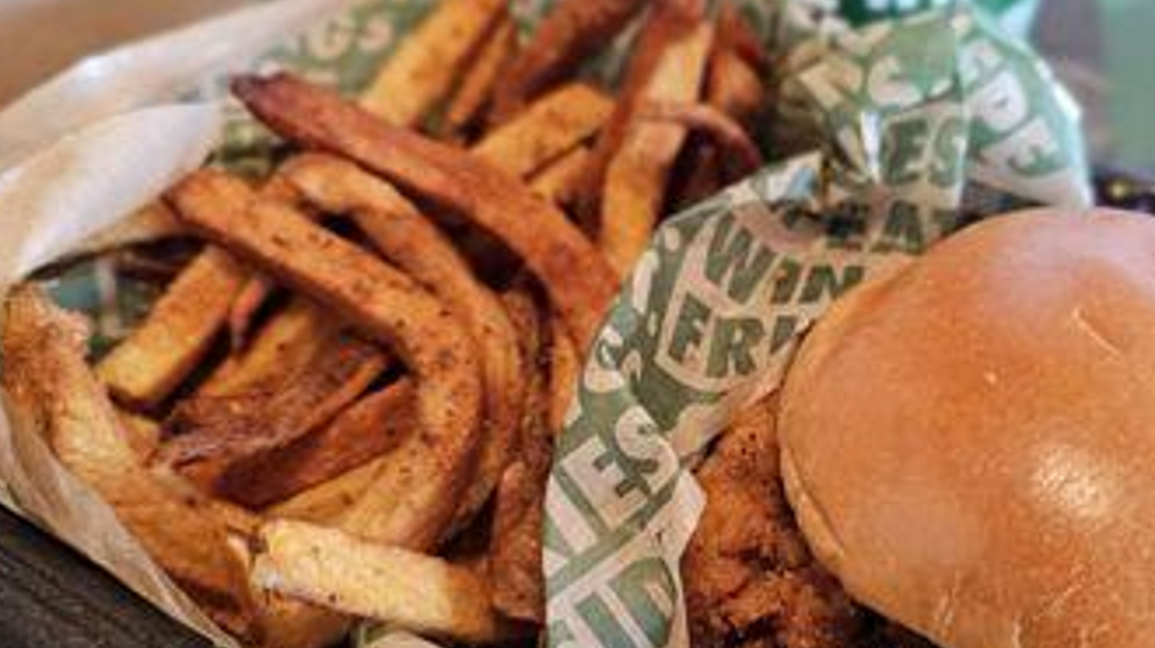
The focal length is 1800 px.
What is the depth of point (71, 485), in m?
0.260
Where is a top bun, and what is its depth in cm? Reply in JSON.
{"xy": [1139, 492], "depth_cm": 24.4}
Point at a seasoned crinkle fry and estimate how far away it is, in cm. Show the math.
Pixel: (446, 190)
Endpoints: (236, 78), (614, 292)
Apparent size = sqrt((614 - 236)**2 + (292 - 78)**2) = 434 px
True size ~ 7.5 cm
Distance = focal length * true size / apparent size = 1800 * 7.5 / 434 = 31.1 cm
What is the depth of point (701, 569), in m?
0.274
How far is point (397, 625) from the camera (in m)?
0.267
